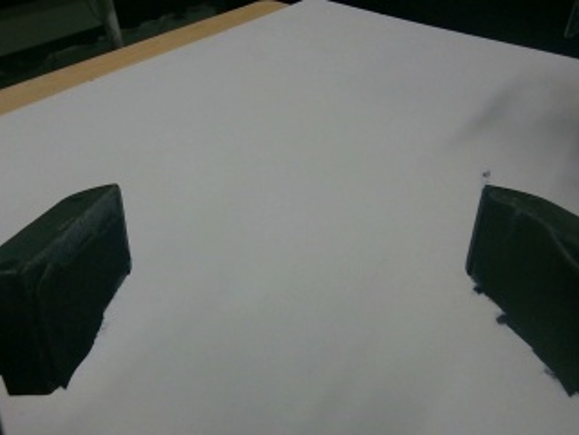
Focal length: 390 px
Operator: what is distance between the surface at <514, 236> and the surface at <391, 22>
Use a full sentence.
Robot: The distance from the surface at <514, 236> to the surface at <391, 22> is 58.2 centimetres.
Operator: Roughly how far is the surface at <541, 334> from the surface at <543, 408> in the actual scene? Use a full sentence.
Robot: Measured point to point, the surface at <541, 334> and the surface at <543, 408> are 15.2 centimetres apart.
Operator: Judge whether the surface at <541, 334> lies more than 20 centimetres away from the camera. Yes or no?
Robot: no
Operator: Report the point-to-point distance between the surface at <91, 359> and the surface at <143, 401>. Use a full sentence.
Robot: A string stretched from the surface at <91, 359> to the surface at <143, 401> would measure 3.8 centimetres.
